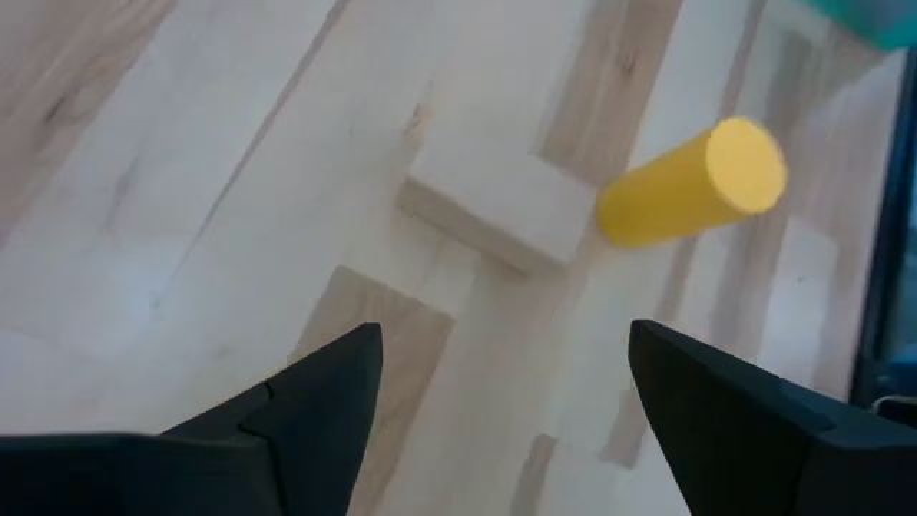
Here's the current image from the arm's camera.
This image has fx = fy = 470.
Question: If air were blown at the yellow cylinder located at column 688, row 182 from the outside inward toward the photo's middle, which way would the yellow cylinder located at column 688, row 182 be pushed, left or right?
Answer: left

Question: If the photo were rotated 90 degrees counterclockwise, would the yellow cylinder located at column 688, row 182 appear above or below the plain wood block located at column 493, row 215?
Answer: above

